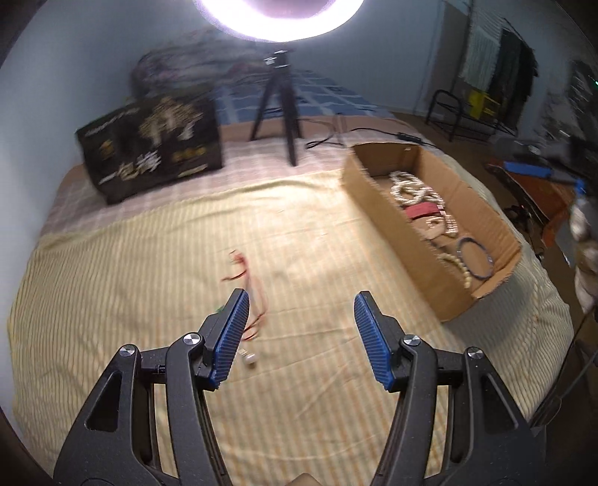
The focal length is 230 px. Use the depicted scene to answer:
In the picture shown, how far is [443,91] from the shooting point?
1.352 meters

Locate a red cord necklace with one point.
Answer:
(249, 284)

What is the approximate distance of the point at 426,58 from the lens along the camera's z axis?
138.5cm

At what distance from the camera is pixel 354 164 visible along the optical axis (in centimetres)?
28.4

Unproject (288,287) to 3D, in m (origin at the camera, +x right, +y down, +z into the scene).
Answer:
(-0.011, 0.052, 0.230)

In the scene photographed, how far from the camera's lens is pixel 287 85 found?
325 millimetres

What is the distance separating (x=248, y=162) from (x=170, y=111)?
6.45 inches

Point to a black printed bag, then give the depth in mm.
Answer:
(153, 146), 283 mm

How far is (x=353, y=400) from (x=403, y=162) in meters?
0.370

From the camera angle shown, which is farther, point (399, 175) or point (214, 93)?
point (399, 175)

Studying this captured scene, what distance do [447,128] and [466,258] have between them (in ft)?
6.808

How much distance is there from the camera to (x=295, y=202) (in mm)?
311

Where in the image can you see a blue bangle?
[475, 258]

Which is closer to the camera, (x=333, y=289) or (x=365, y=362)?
(x=365, y=362)

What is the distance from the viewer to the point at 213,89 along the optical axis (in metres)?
0.275

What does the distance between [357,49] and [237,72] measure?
3.530 feet

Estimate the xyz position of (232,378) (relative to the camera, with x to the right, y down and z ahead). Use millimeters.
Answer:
(-58, 124, 167)

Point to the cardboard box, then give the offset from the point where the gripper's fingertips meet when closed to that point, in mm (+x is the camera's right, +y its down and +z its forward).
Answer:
(378, 204), offset (93, -72, 130)

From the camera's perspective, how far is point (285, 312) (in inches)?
8.34

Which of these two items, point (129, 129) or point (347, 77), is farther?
point (347, 77)

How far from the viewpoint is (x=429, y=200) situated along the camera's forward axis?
325mm

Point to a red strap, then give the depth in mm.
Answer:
(422, 209), 241 mm
